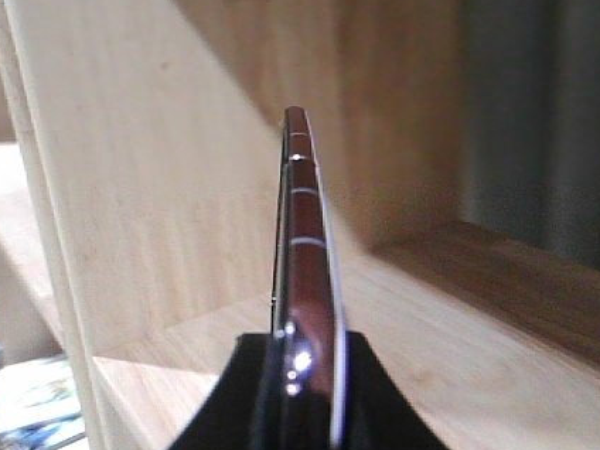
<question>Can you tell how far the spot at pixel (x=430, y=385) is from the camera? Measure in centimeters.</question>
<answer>37.6 cm or so.</answer>
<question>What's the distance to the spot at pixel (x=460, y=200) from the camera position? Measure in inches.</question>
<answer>I'd say 22.4 in.</answer>
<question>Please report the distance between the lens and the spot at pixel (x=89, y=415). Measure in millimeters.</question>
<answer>That's 444 mm.</answer>
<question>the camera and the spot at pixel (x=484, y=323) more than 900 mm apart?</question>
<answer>Nope.</answer>
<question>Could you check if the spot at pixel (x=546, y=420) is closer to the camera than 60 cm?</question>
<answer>Yep.</answer>
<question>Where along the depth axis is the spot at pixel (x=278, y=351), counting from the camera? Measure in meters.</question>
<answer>Depth: 0.104 m.</answer>
